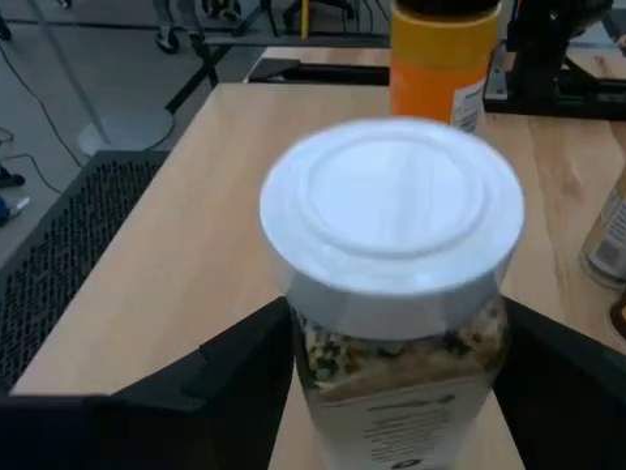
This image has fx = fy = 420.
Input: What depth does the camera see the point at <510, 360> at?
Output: Close to 84 millimetres.
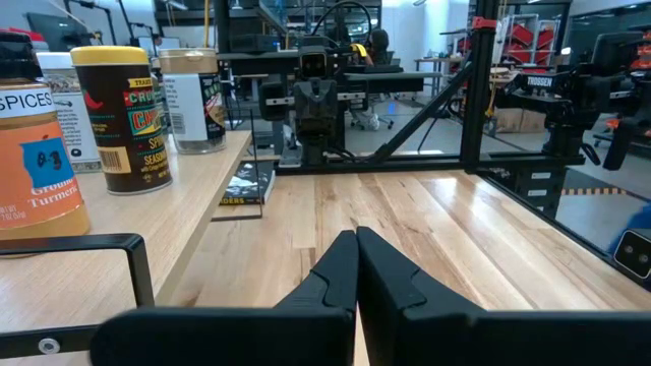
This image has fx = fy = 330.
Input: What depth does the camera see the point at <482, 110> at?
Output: Close to 789 millimetres.
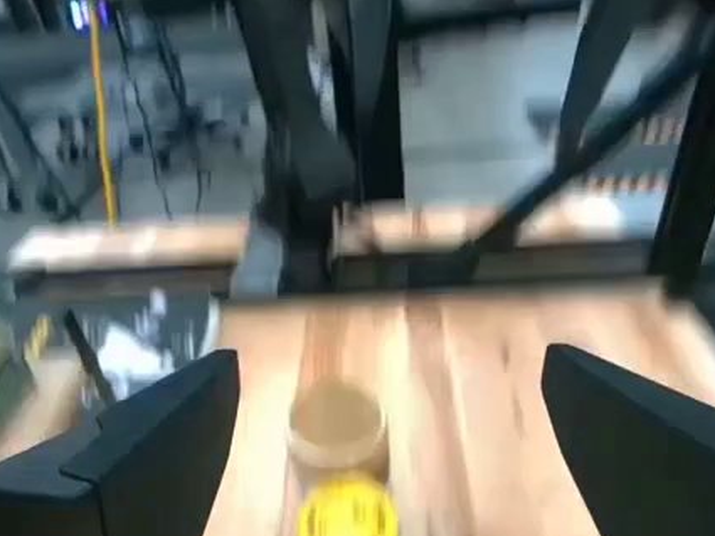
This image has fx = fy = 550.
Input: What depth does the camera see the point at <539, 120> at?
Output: Close to 2799 millimetres.
